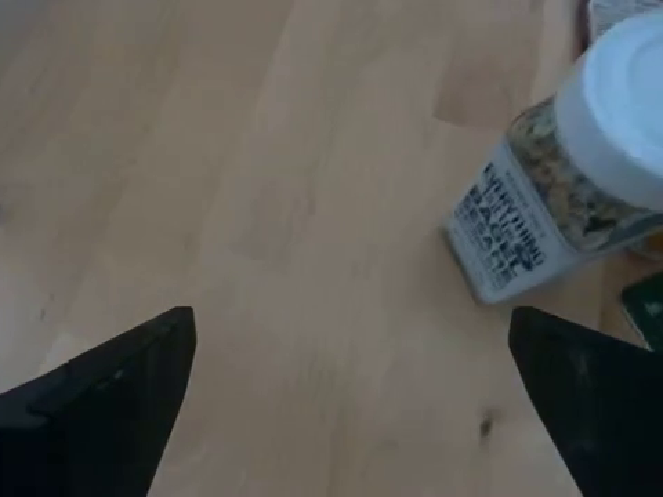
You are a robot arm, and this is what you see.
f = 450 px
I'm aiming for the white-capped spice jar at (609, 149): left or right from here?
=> right
